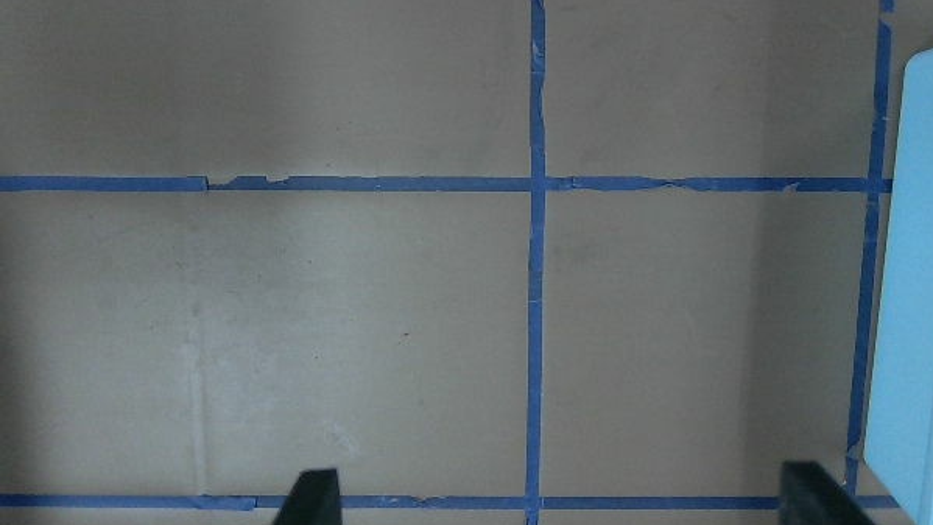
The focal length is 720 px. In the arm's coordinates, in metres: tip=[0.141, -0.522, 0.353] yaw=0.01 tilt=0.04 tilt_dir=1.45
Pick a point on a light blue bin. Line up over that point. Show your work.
Light blue bin: pixel (932, 407)
Where the gripper would land: (517, 266)
Error right in the picture ≈ 0.249 m
Error up in the picture ≈ -0.083 m
Picture right, in the arm's axes = (cos(yaw), sin(yaw)) = (cos(0.01), sin(0.01)) = (1.000, 0.010)
Picture up, in the arm's axes = (-sin(yaw), cos(yaw)) = (-0.010, 1.000)
Move = error right × picture right + error up × picture up = 0.249 × (1.000, 0.010) + (-0.083) × (-0.010, 1.000) = (0.250, -0.081) m
Target = tip + move = (0.141, -0.522) + (0.250, -0.081) = (0.391, -0.603) m
Distance to move = √(0.250² + (-0.081)²) = 0.263 m
Lined up before moving (within 0.02 m)? 0.263 ≥ 0.02, so no
